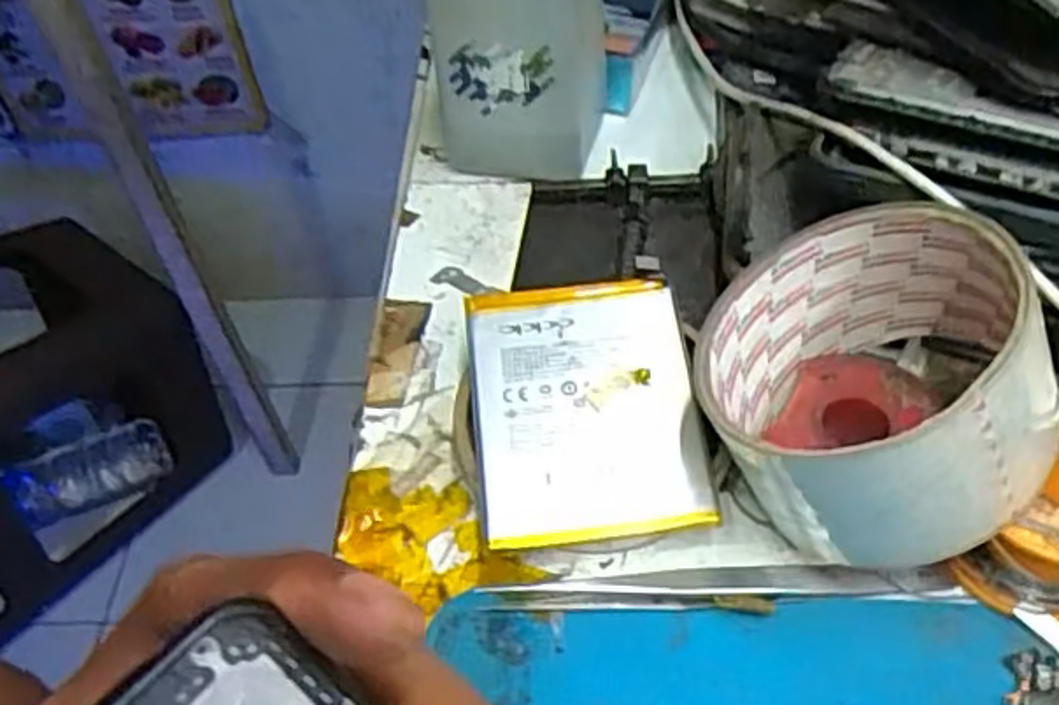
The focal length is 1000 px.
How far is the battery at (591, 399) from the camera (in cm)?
28.4
